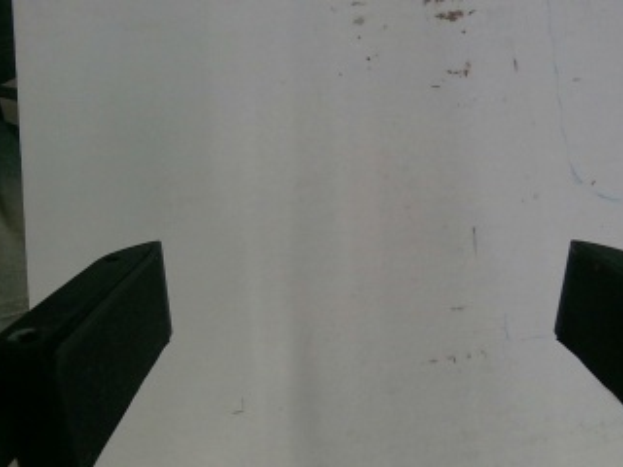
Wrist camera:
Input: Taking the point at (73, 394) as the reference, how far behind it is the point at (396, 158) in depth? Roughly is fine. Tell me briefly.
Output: The point at (396, 158) sits 7 inches further back.
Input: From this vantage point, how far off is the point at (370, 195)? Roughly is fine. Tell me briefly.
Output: About 9 inches.
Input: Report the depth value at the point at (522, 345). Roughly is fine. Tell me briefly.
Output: Approximately 9 inches.
